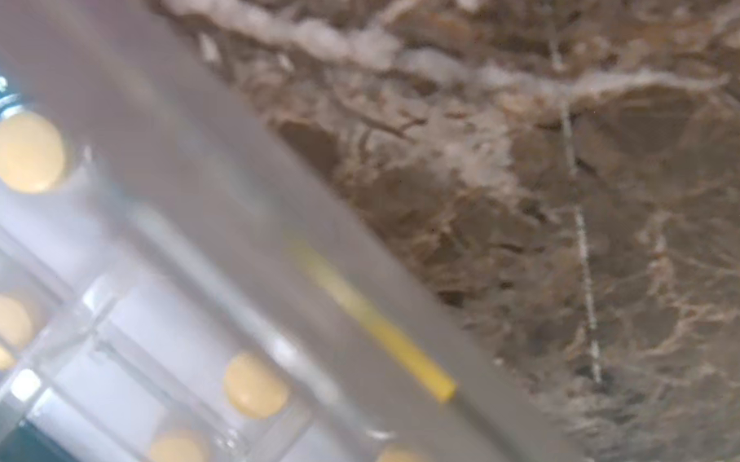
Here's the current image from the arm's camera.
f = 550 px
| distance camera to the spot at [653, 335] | 10.1 cm |
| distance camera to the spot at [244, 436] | 9.6 cm |
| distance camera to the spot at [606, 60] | 9.8 cm |
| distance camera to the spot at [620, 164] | 9.9 cm |
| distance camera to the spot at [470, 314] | 10.1 cm |
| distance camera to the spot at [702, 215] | 10.0 cm |
